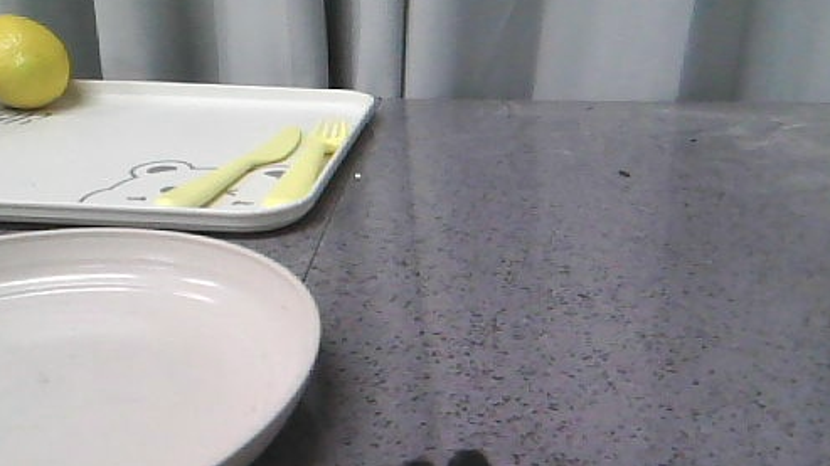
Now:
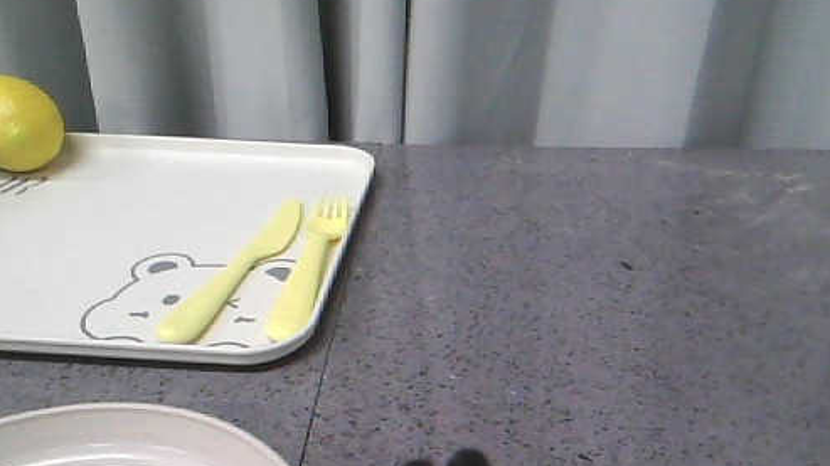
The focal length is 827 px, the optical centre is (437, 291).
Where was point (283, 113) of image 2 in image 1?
[285, 68]
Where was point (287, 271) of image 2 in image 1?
[283, 172]
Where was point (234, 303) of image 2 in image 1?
[232, 192]
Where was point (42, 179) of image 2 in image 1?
[46, 114]
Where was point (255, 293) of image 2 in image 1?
[252, 186]
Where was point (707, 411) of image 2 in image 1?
[708, 266]
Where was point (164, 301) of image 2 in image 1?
[161, 190]
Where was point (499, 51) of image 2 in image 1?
[496, 7]
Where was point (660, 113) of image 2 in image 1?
[655, 67]
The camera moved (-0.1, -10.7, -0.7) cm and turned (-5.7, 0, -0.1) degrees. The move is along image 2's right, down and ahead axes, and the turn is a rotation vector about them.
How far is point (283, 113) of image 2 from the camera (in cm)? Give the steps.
Match in image 1: (285, 68)
Lens distortion: small
With the camera's turn undone = (285, 68) rotated by (5.7, 0, 0.1) degrees = (280, -23)
Shift in y = -23 - 113 = -136 px
Pixels from centre = -23 - 291 = -314 px
Depth = (focal length * move down - pixels from centre * move ahead) / shift = (827 * (-10.7) - (-314) * (-0.7)) / (-136) = (-8848.9 - 219.8) / (-136) = -9068.7 / (-136) = 66.7 cm
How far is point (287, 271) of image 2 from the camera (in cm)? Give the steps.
Match in image 1: (283, 172)
Lens distortion: small
With the camera's turn undone = (283, 172) rotated by (5.7, 0, 0.1) degrees = (280, 86)
Shift in y = 86 - 271 = -185 px
Pixels from centre = 86 - 291 = -205 px
Depth = (focal length * move down - pixels from centre * move ahead) / shift = (827 * (-10.7) - (-205) * (-0.7)) / (-185) = (-8848.9 - 143.5) / (-185) = -8992.4 / (-185) = 48.6 cm
